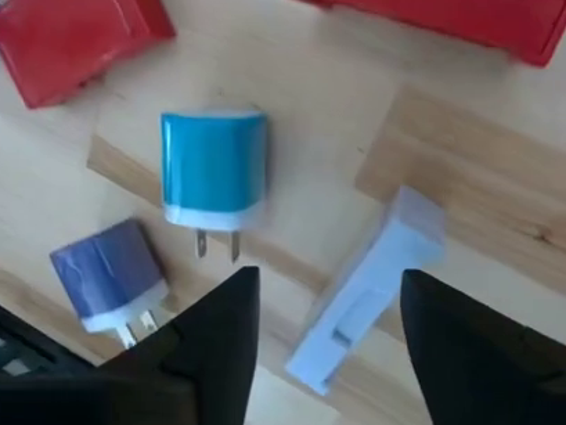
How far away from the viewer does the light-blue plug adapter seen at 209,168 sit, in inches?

5.2 in

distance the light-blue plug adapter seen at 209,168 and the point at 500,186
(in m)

0.088 m

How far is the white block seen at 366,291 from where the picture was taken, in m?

0.122 m

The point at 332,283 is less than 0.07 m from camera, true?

no

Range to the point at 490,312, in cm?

8.1 cm

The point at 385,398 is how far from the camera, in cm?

17.3 cm

